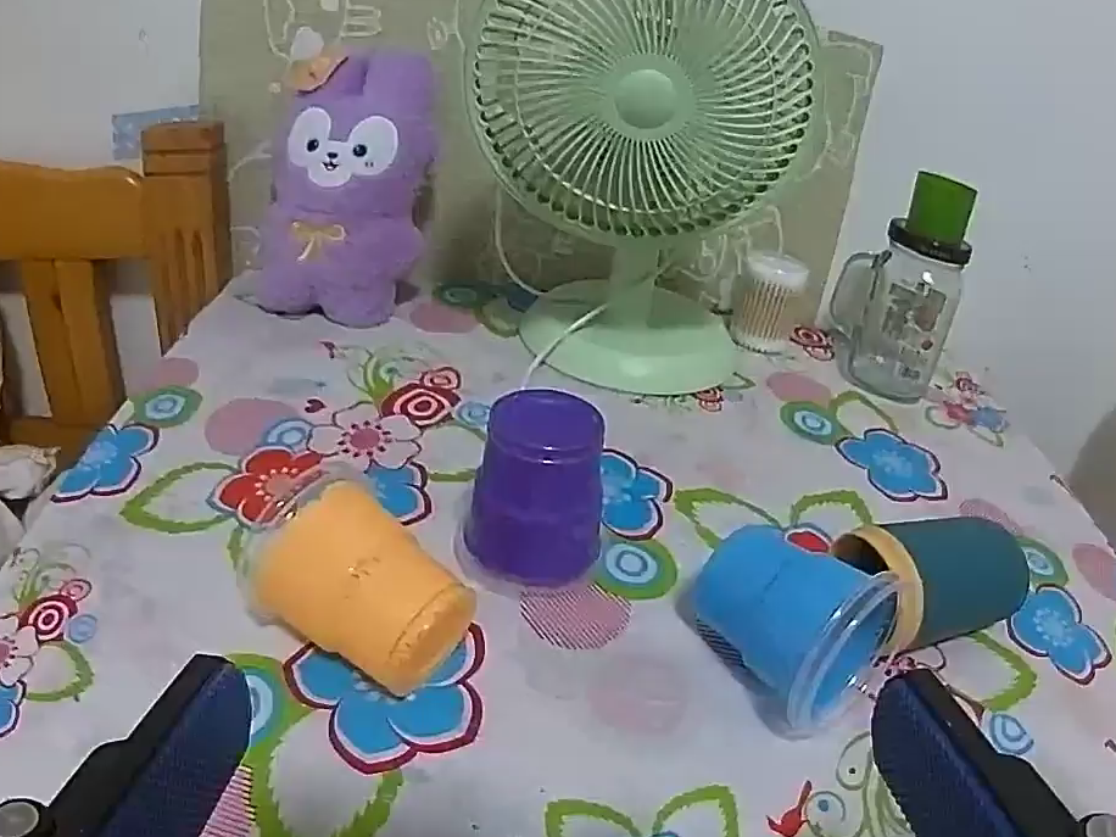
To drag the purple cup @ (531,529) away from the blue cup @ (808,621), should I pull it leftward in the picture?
Yes
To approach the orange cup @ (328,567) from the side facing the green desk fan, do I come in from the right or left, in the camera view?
Right
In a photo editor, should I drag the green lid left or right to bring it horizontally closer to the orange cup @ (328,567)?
Left
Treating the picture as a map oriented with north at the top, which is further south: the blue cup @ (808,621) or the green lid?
The blue cup
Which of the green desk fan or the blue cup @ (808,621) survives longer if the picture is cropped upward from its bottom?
The green desk fan
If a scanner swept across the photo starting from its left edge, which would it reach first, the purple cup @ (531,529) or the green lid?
The purple cup
